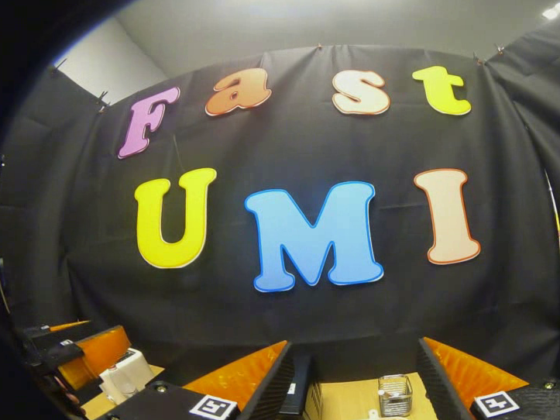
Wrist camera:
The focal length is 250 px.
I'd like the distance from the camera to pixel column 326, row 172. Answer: Approx. 65.5 cm
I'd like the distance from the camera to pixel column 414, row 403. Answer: Approx. 35.4 cm
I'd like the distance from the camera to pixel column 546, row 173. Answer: Approx. 46.0 cm
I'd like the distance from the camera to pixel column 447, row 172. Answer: Approx. 58.0 cm
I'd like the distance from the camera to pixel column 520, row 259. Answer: Approx. 45.8 cm
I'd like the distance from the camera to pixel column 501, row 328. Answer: Approx. 43.4 cm
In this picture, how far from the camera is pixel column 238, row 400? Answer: Approx. 7.1 cm
